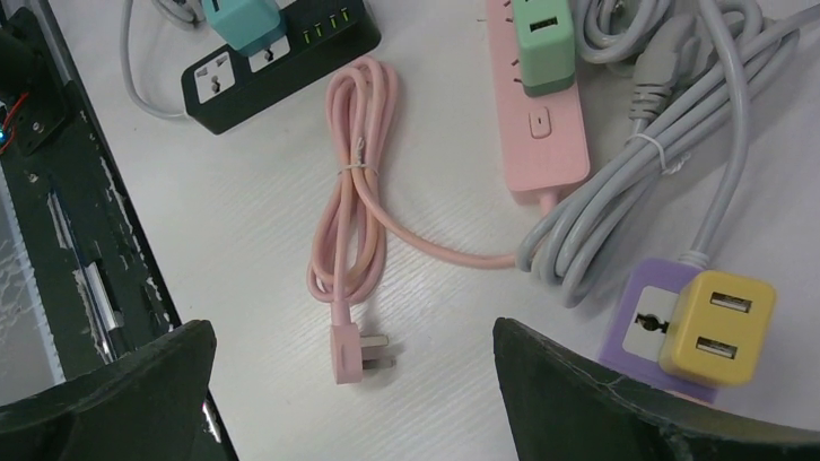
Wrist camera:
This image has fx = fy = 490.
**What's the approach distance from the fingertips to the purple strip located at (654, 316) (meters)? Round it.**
Around 0.05 m to go.

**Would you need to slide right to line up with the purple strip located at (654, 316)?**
yep

